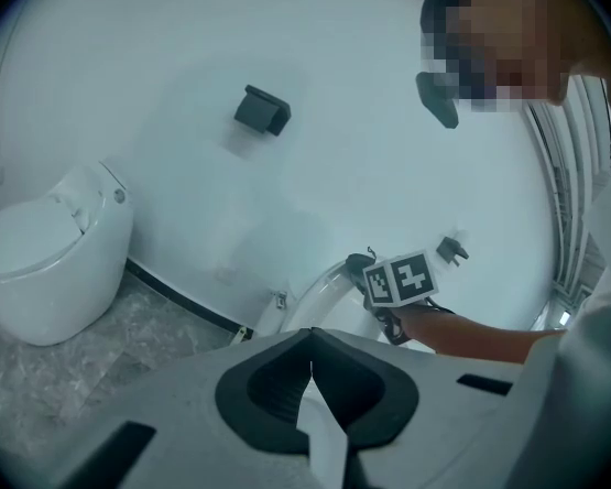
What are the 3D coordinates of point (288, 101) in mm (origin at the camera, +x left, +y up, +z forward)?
(66, 570, 547)

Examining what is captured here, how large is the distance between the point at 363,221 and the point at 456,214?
0.568 meters

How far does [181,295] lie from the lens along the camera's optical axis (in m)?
0.778

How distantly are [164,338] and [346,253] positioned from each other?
96.6 centimetres

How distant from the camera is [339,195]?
0.673m

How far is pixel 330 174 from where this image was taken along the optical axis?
0.646m

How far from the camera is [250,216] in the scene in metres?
0.682

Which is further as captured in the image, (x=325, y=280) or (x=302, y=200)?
(x=302, y=200)

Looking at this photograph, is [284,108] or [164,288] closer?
[284,108]

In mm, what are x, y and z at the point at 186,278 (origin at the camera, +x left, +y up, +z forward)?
(620, -174, 753)

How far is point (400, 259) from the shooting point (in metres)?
0.204

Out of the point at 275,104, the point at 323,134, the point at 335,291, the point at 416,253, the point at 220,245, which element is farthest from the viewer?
the point at 220,245

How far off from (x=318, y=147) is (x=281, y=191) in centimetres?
23.3

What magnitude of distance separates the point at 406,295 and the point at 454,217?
0.888 m

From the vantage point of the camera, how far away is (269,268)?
0.754 meters

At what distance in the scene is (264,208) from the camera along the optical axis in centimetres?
67.5

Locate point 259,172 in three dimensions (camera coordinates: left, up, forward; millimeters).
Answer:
(186, 292, 630)

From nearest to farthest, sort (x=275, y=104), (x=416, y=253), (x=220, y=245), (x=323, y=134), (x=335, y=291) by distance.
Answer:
(x=416, y=253), (x=335, y=291), (x=275, y=104), (x=323, y=134), (x=220, y=245)

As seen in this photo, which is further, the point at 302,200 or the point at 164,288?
the point at 164,288

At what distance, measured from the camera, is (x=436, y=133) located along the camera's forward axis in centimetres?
59.3

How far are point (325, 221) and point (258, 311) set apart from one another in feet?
1.880

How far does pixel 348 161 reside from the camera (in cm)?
63.2

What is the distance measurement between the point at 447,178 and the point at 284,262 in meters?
0.918
